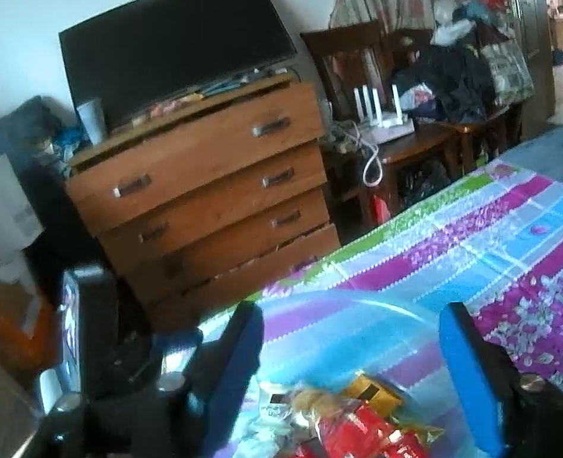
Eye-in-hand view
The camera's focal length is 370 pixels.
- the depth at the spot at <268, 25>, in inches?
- That's 50.5 in.
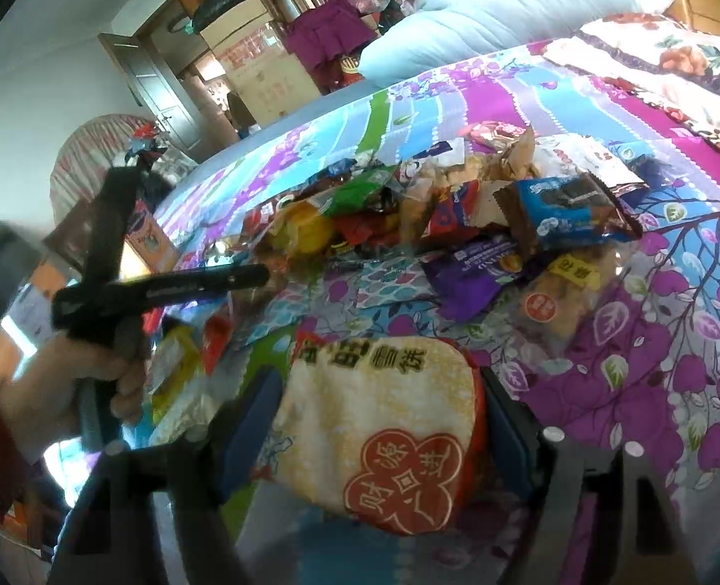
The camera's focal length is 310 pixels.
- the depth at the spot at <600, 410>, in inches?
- That's 3.6 in.
